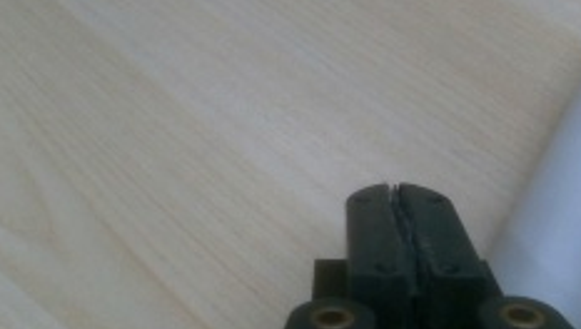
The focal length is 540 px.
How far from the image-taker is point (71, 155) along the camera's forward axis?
0.148 metres

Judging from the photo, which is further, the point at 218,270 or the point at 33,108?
the point at 33,108

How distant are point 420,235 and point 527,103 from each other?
0.072 m

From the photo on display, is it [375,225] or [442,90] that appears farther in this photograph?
[442,90]

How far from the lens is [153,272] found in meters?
0.131

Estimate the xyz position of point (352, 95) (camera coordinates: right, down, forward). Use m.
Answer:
(0.017, -0.018, 0.144)

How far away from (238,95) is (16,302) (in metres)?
0.074

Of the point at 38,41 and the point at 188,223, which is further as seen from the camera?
the point at 38,41

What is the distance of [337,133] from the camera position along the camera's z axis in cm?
14.0

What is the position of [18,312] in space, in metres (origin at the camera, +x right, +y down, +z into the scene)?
(-0.063, 0.035, 0.132)

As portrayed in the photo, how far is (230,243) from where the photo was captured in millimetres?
132

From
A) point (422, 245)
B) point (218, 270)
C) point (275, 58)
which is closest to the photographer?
point (422, 245)

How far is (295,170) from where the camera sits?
137 mm

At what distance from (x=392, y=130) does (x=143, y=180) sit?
0.065 meters

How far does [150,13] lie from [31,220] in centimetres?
6.7

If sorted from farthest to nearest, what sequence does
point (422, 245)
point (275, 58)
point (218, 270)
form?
point (275, 58)
point (218, 270)
point (422, 245)

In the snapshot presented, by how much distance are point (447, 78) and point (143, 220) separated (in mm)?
86

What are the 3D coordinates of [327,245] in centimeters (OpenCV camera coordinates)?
(0.9, 1.9, 12.8)

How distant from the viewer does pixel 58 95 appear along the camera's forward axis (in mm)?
157

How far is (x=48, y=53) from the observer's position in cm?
16.3

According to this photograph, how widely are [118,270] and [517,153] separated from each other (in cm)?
10.1

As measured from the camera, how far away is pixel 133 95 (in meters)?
0.153

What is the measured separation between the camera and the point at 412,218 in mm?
90
